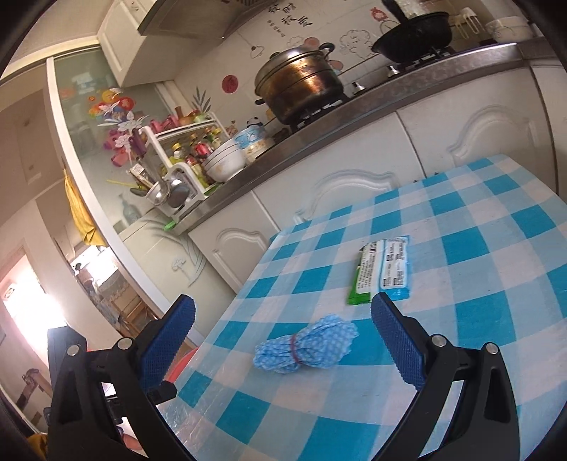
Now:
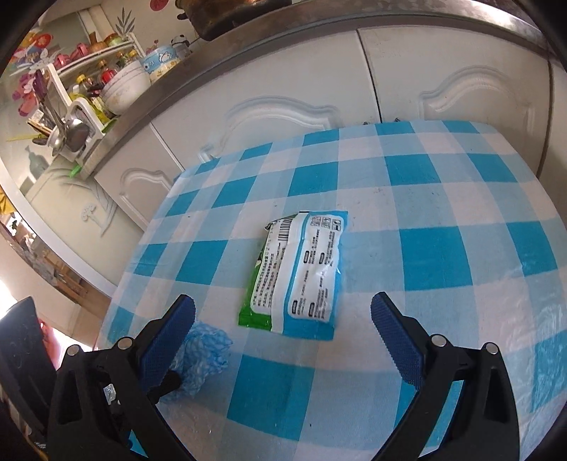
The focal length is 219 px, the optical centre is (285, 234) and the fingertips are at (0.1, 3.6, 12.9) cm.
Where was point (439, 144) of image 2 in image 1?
[465, 182]
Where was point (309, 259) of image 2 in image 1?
[390, 258]
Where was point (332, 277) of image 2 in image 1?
[404, 266]
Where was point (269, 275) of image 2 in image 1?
[367, 271]
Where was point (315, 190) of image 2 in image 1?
[387, 228]
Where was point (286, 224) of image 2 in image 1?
[373, 244]
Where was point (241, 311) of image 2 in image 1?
[349, 296]
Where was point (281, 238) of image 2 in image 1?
[371, 251]
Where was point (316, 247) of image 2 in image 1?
[393, 252]
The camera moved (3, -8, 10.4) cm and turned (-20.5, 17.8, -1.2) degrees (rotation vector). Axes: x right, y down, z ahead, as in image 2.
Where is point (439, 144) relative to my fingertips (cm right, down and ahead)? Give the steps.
Match in image 1: (465, 182)
Lens distortion: too large to triangulate
Estimated depth ≈ 20.8 cm
Right of the camera ≈ 19.6 cm
Down from the camera ≈ -11.4 cm
From the fingertips = (right, down, depth) - fingertips = (19.6, -11.4, 20.8) - (0.1, 3.6, 12.9) = (19.5, -15.0, 7.9) cm
Between the fingers? no
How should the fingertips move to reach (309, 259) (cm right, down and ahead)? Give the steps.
Match in image 1: (390, 258)
Lens distortion: small
Corrected for the turn = (390, 258) rotated by (20.5, -17.8, 1.2) degrees = (316, 181)
Shift in y = 181 - 259 = -78 px
Pixels from centre = 181 - 234 = -53 px
Depth = (focal length × move down - pixels from centre × move ahead) / shift = (219 × (-8) - (-53) × 10.4) / (-78) = (-1752 - (-551.2)) / (-78) = -1200.8 / (-78) = 15.4 cm
Right of the camera = (x - centre x) × depth / focal length = (309 - 285) × 15.4 / 219 = 1.7 cm
Down from the camera = (y - centre y) × depth / focal length = (259 - 234) × 15.4 / 219 = 1.8 cm
From the fingertips = (right, down, depth) - fingertips = (1.7, 1.8, 15.4) - (0.1, 3.6, 12.9) = (1.6, -1.8, 2.5) cm
Between the fingers? no
